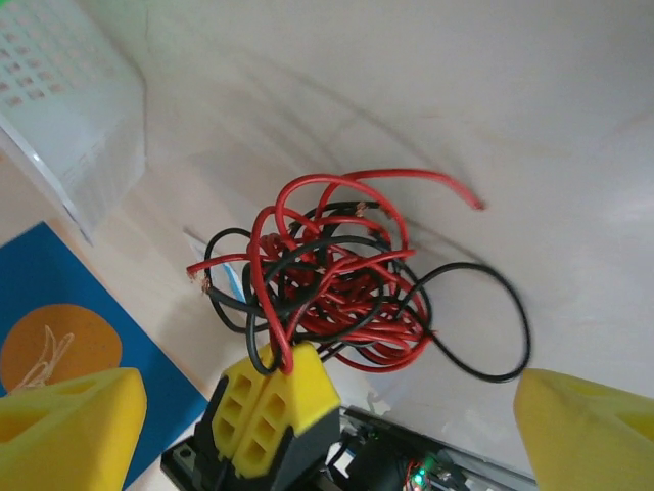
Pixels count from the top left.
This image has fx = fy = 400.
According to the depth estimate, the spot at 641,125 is 4.2 in from the camera.
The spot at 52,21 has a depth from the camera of 11.3 in.
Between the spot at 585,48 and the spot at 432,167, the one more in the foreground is the spot at 585,48.
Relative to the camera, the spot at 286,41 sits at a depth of 7.1 in.
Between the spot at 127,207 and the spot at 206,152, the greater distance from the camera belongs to the spot at 127,207.
